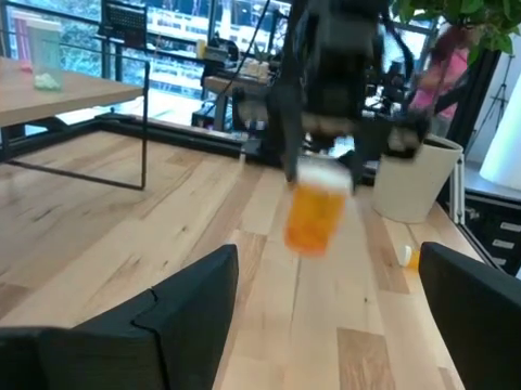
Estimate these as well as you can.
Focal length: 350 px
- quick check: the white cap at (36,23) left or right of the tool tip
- Easy: left.
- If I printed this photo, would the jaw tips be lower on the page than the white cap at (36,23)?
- Yes.
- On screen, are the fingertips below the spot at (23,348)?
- No.
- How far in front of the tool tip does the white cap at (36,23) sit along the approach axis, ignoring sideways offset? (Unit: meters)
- The white cap at (36,23) is 0.253 meters ahead.
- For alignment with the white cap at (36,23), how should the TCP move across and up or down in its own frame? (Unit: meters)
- It's 0.247 meters to the left and 0.097 meters up in the gripper's frame.
